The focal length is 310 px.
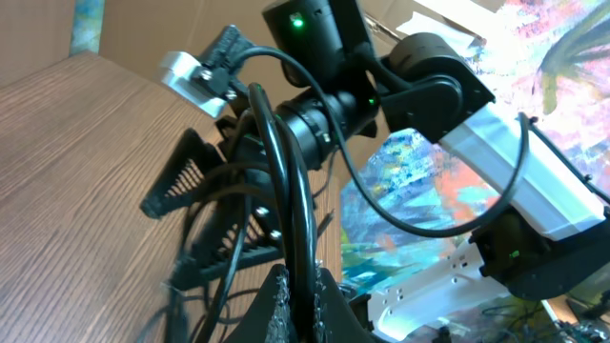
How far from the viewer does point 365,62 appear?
0.769 feet

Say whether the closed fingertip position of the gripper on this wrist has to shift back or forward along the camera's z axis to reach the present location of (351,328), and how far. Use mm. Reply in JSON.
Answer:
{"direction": "back", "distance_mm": 36}

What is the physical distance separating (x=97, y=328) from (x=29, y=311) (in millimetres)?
85

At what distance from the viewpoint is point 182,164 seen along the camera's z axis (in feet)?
0.850

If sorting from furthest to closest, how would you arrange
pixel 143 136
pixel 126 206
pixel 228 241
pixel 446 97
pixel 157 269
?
pixel 143 136, pixel 126 206, pixel 157 269, pixel 446 97, pixel 228 241

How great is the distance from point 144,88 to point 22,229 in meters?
0.481

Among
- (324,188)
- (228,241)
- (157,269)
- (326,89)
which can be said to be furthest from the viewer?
(324,188)

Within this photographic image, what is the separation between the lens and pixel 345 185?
1.045 meters

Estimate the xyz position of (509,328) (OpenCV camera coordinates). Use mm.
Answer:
(891, 684, 1342)

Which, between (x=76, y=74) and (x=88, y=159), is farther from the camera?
(x=76, y=74)

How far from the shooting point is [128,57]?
83.1 cm

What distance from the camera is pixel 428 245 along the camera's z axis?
121.3 cm

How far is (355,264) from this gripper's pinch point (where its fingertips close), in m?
1.298

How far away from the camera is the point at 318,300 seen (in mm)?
73

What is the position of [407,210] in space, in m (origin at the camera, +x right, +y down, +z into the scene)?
(0.364, 0.137, 1.111)

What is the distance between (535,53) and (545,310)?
3.262 feet

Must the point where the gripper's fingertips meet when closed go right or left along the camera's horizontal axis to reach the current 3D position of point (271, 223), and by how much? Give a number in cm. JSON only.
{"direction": "left", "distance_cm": 2.0}

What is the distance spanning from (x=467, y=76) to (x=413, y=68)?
0.135ft

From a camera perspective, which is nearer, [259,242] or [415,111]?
[259,242]

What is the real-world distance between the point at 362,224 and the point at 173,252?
0.766 metres

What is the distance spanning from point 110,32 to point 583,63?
118.6 cm

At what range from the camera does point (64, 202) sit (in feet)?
1.707

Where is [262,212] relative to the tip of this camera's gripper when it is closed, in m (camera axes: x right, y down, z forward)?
(-0.025, -0.009, 0.091)

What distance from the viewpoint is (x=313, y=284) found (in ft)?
0.276

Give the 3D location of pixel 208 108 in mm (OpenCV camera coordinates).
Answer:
(-62, -41, 197)

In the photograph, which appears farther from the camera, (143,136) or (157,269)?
(143,136)

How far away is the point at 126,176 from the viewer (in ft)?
2.017
